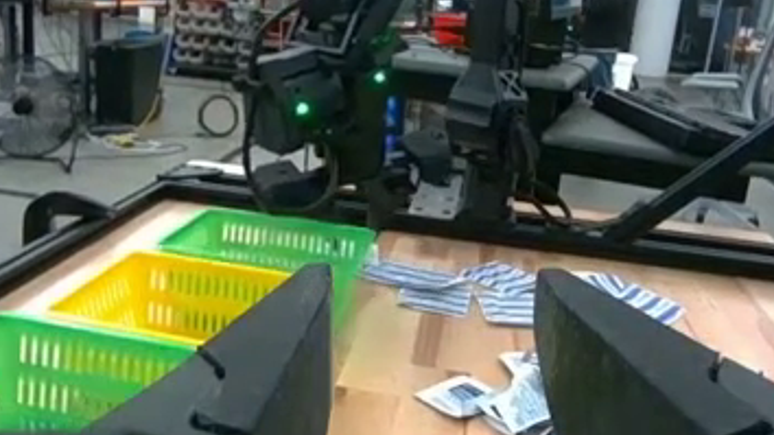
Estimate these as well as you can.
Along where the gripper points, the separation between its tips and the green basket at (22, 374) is 224 mm.
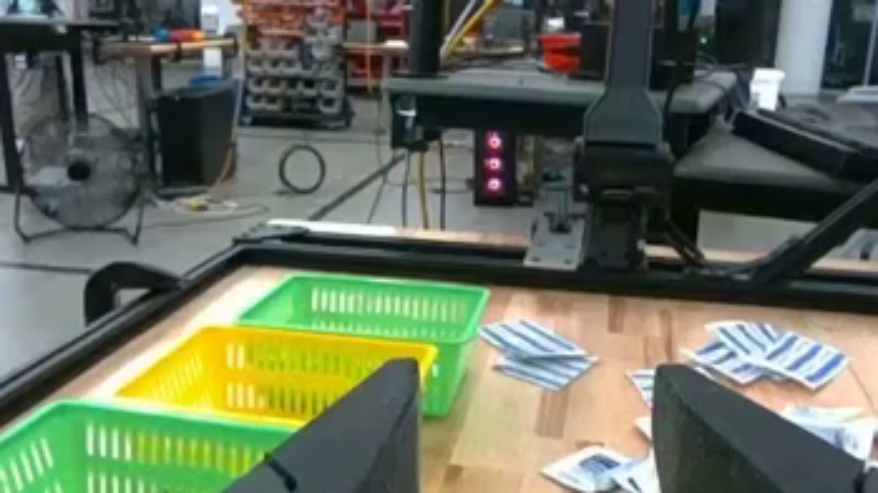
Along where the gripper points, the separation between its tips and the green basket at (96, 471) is 226 mm.
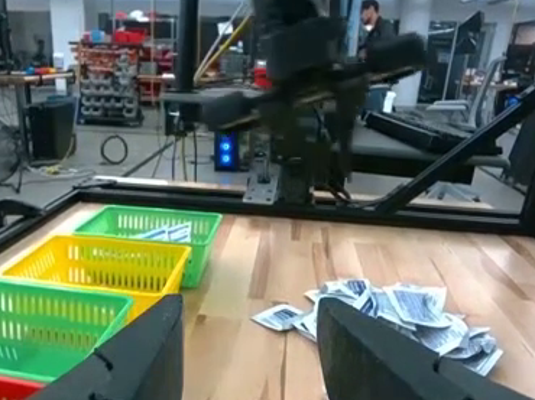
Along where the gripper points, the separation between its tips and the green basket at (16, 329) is 251 mm.
